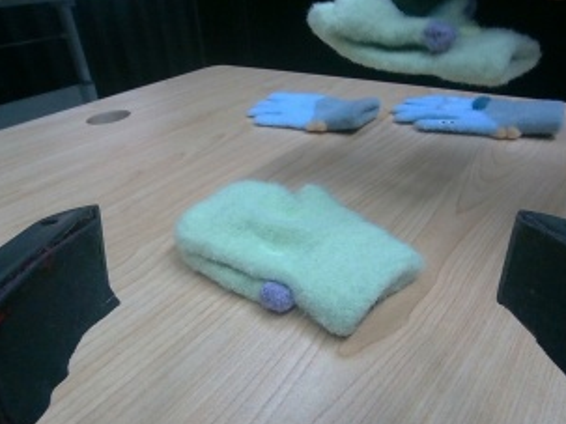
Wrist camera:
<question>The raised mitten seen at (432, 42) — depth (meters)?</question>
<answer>0.207 meters.</answer>
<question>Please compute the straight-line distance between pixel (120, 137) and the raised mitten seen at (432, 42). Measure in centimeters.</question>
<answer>30.6 centimeters.</answer>
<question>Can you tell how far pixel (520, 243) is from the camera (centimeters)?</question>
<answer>8.5 centimeters.</answer>
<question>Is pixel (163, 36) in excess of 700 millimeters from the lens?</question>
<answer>Yes.</answer>
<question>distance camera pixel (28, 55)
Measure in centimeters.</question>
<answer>149.5 centimeters.</answer>
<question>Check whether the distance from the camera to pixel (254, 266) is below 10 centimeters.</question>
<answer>No.</answer>
